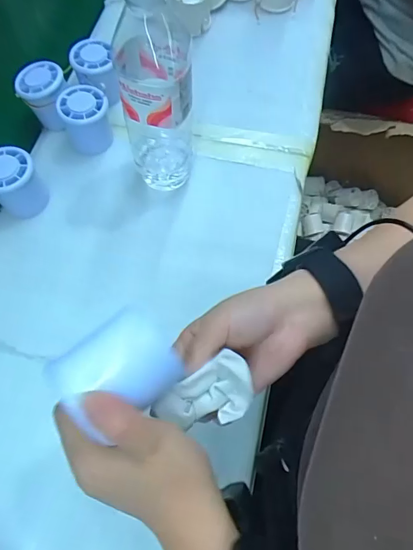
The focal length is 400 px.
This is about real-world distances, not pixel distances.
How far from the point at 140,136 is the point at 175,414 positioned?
328 millimetres

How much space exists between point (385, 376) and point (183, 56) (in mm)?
330

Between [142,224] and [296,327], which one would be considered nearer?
[296,327]

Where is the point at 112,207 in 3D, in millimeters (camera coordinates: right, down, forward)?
(-108, -78, 466)

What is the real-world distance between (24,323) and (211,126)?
0.326 m

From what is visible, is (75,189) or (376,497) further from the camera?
(75,189)

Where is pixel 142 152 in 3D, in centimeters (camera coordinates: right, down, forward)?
(-7.3, -13.9, 45.9)

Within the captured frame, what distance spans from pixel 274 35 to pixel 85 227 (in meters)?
0.398

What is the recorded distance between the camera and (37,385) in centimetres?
38.5

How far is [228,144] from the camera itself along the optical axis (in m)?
0.501

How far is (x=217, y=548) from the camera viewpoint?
0.666ft

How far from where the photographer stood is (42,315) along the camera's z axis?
412 millimetres

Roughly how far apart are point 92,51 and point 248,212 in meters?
0.264

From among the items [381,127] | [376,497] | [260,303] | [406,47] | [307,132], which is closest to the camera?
[376,497]

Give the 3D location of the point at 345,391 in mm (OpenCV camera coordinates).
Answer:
(57, 47, 164)

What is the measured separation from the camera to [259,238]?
45.9 cm

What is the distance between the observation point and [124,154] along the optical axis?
49.6cm

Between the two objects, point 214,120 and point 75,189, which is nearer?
point 75,189

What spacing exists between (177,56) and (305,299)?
0.834 ft

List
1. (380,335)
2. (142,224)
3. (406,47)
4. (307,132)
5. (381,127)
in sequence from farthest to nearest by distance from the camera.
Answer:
(381,127)
(406,47)
(307,132)
(142,224)
(380,335)

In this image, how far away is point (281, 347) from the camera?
26.6 centimetres

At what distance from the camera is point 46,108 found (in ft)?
1.542

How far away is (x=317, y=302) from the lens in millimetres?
268
